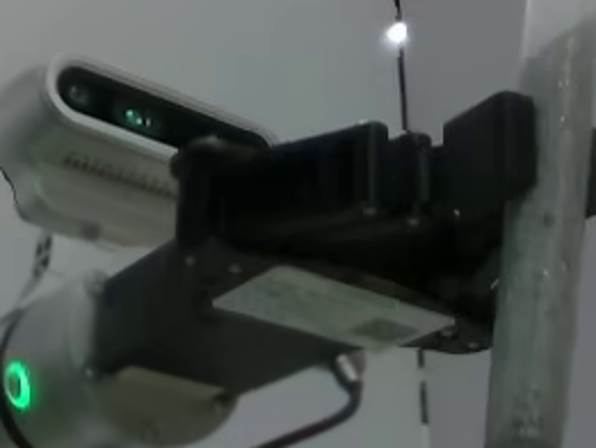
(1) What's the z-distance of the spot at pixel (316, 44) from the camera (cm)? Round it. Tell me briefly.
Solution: In this image, the depth of the spot at pixel (316, 44) is roughly 103 cm.
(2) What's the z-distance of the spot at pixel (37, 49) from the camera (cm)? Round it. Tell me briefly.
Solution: In this image, the depth of the spot at pixel (37, 49) is roughly 95 cm.
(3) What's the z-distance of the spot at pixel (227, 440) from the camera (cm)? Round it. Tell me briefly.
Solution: In this image, the depth of the spot at pixel (227, 440) is roughly 95 cm.
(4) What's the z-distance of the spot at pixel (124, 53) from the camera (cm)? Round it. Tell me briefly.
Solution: In this image, the depth of the spot at pixel (124, 53) is roughly 97 cm.
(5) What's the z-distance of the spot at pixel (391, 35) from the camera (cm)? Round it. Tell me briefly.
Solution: In this image, the depth of the spot at pixel (391, 35) is roughly 106 cm.
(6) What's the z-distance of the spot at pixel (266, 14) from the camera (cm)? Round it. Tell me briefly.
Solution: In this image, the depth of the spot at pixel (266, 14) is roughly 102 cm.
